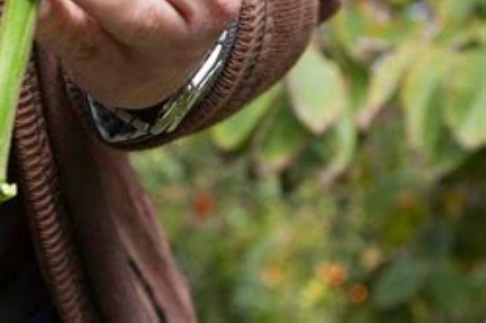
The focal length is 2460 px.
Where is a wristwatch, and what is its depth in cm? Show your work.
Pixel: (166, 109)
Edges: (105, 141), (236, 37)
Size in pixels = sqrt((236 - 105)^2 + (141 - 37)^2) = 167 px
Real size: about 6.5 cm
Distance = focal length * real size / size in pixels = 2460 * 6.5 / 167 = 95.7 cm
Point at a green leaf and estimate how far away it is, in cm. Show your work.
Pixel: (430, 111)
Edges: (424, 55), (438, 174)
Size in pixels = sqrt((438 - 424)^2 + (174 - 55)^2) = 120 px
Real size: about 8.5 cm
Distance = focal length * real size / size in pixels = 2460 * 8.5 / 120 = 174.2 cm
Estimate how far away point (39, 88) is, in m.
1.01
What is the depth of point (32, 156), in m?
0.99
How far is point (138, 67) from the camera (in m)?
0.90
